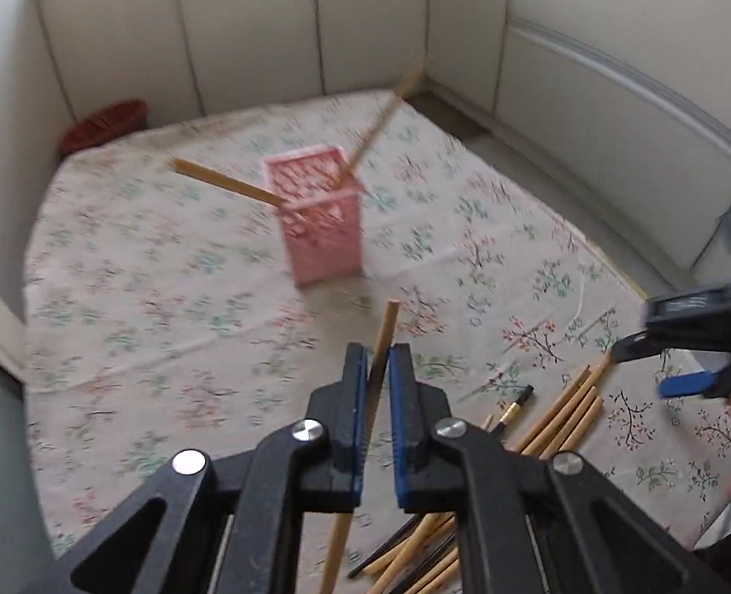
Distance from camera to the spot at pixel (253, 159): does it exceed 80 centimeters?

no

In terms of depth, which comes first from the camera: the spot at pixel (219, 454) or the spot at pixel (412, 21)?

the spot at pixel (219, 454)

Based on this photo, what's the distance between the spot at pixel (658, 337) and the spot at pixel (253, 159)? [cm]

50.6 centimeters

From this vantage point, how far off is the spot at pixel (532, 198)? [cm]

42.3 centimeters

